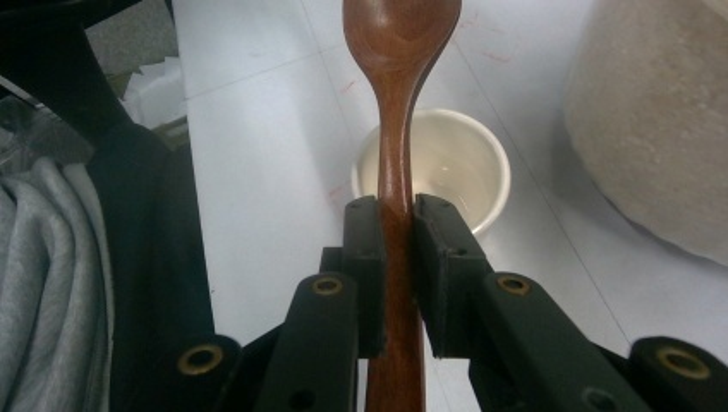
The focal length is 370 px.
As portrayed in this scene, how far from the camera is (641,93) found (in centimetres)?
13.5

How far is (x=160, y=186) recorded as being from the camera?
348 mm

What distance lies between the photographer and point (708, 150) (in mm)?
122

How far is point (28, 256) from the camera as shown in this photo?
26.0 cm

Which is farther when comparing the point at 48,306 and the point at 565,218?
the point at 48,306

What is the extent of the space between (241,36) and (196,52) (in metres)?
0.037

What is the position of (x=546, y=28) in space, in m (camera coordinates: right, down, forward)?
(0.126, -0.122, 0.255)

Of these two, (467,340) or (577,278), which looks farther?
(577,278)

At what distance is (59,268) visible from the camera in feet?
0.883

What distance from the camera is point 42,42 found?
316mm

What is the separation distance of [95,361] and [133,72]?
38.62 inches

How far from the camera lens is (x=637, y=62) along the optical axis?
0.133 metres

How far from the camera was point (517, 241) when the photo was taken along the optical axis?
0.204 meters

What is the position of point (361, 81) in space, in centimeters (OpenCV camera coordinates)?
(-0.1, -8.6, 26.1)

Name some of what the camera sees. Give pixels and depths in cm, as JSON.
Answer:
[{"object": "cup", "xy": [438, 169], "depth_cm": 19.6}, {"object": "spoon handle", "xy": [395, 284], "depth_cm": 8.9}]

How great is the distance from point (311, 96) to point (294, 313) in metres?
0.221

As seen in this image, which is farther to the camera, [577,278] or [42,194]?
[42,194]
